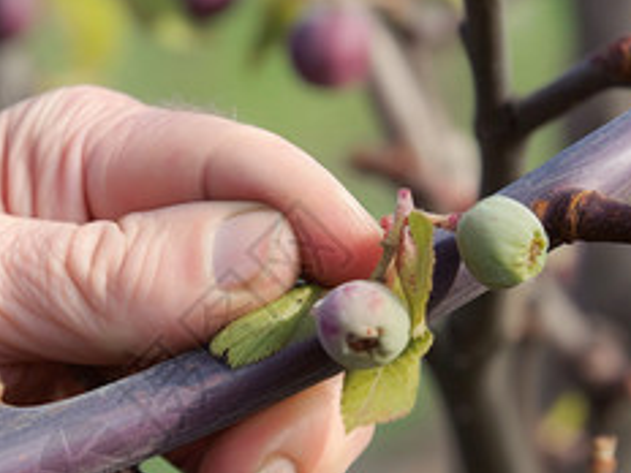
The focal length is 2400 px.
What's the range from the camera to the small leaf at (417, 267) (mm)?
461
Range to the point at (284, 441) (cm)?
51.6
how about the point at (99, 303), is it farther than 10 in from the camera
yes
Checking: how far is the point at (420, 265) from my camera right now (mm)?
459
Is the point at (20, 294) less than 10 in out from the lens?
no
